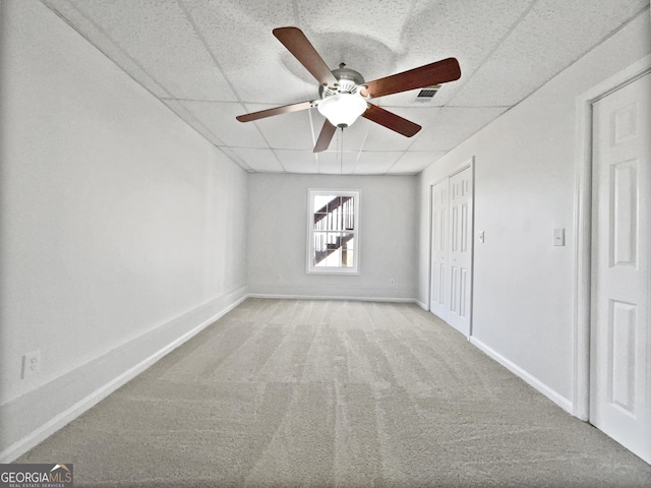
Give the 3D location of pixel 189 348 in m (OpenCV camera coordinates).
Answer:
(-1.38, 1.06, 3.19)

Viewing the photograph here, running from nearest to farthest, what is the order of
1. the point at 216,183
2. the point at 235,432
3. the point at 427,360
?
the point at 235,432 < the point at 427,360 < the point at 216,183

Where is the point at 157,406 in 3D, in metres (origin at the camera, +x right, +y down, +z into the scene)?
(-1.10, 1.06, 2.04)

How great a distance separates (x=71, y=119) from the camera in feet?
6.11

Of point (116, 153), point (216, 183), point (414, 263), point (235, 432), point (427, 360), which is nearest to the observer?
point (235, 432)

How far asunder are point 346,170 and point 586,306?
13.5ft

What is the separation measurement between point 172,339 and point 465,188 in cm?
371

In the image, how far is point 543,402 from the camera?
2.19 metres

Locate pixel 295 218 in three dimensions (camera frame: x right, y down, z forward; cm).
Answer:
(-58, -50, 602)

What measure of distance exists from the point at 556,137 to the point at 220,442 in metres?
2.94

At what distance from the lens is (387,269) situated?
5.96 meters

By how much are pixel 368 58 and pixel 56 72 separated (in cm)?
186

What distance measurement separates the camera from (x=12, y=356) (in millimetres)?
1545

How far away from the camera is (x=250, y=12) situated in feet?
5.65

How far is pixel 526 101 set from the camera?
2615 millimetres

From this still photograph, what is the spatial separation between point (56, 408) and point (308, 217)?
4636 mm

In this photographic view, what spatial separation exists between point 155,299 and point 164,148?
1403 millimetres

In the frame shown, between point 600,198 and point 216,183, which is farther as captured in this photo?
point 216,183

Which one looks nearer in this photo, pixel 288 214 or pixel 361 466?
pixel 361 466

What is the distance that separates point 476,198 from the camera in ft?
11.4

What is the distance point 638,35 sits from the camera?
1.69 meters

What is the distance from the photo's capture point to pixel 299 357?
2967 mm

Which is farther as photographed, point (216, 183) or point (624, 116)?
point (216, 183)
